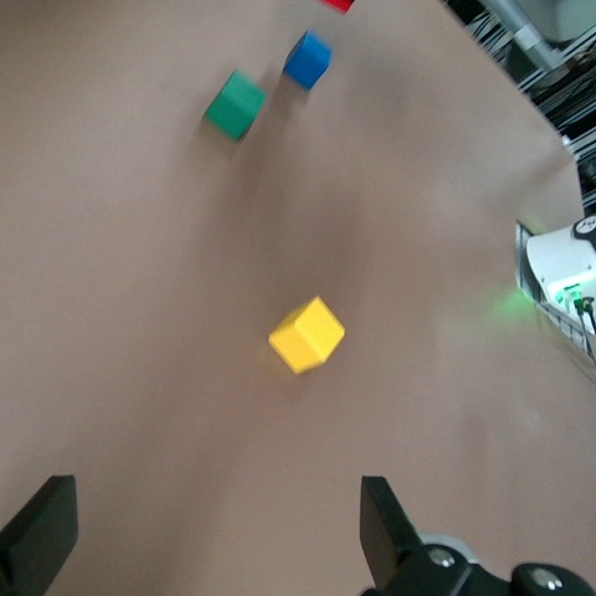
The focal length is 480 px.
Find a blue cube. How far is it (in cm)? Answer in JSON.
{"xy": [306, 65], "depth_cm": 69.3}
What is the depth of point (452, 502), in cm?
57.2
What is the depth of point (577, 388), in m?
0.86
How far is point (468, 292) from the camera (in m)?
0.78
